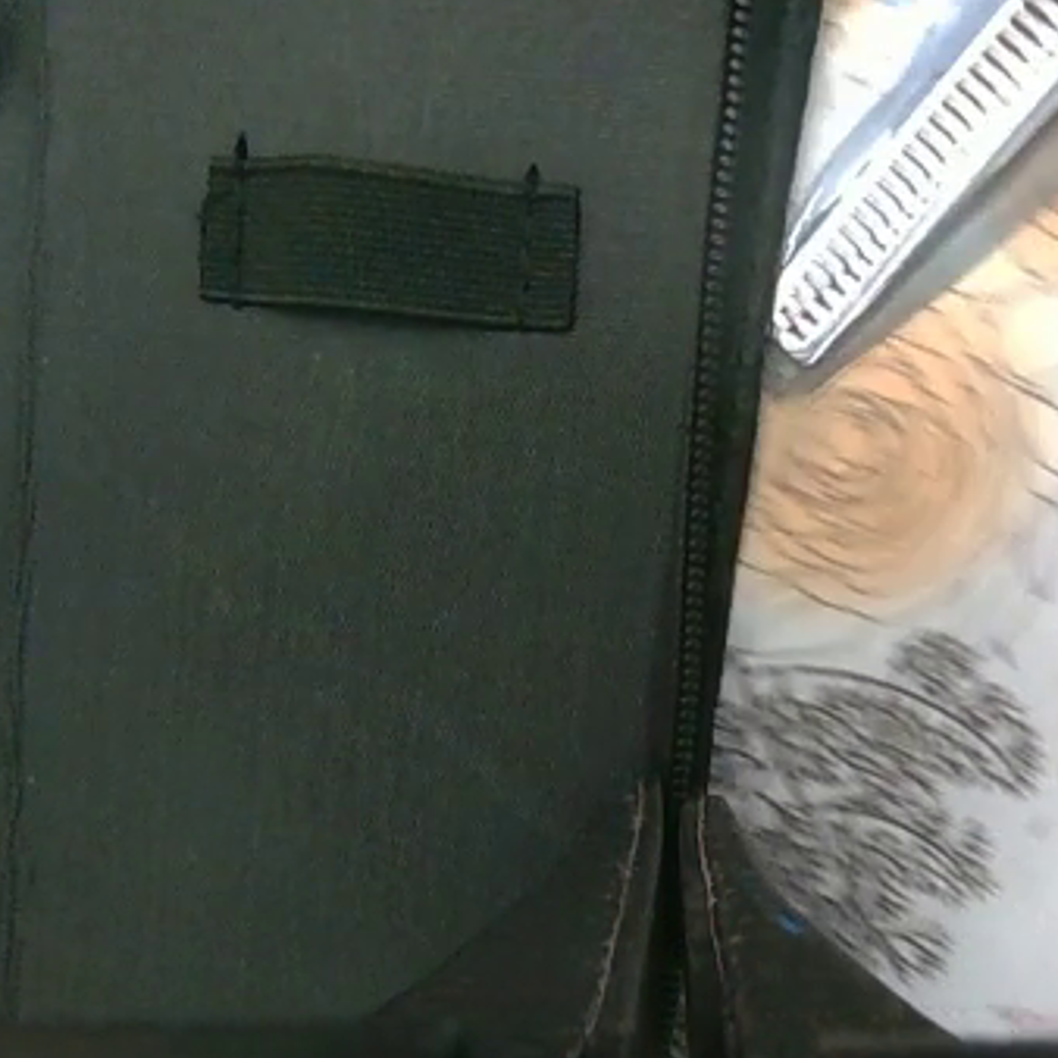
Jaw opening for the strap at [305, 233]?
I'd put it at 16 mm.
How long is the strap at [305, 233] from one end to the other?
Best guess, 44 mm.
